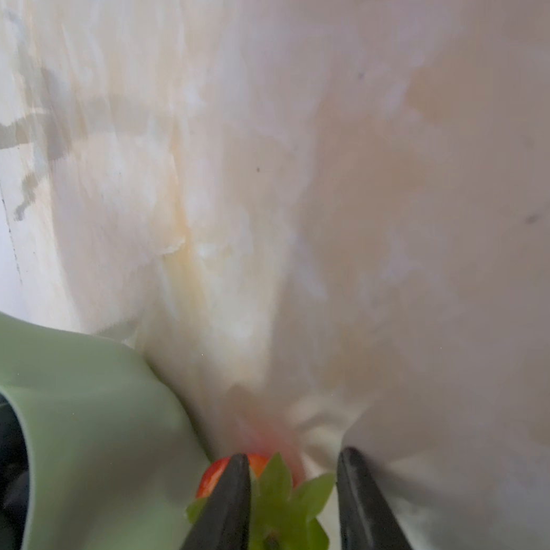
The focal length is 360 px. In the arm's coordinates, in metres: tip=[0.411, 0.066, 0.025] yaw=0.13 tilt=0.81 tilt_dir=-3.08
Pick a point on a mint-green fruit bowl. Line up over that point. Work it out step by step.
Mint-green fruit bowl: at (119, 462)
Where the gripper would land: (321, 441)
Offset right in the picture ~ -0.053 m
Offset up in the picture ~ -0.020 m
Picture right, in the arm's axes = (cos(yaw), sin(yaw)) = (cos(0.13), sin(0.13)) = (0.992, 0.130)
Picture up, in the arm's axes = (-sin(yaw), cos(yaw)) = (-0.130, 0.992)
Move = offset right * picture right + offset up * picture up = -0.053 * (0.992, 0.130) + (-0.020) * (-0.130, 0.992) = (-0.050, -0.027) m
Goal = tip + move = (0.411, 0.066) + (-0.050, -0.027) = (0.361, 0.039) m
Distance to move = sqrt((-0.050)**2 + (-0.027)**2) = 0.057 m
Already lined up (within 0.02 m)? 0.057 >= 0.02, so no
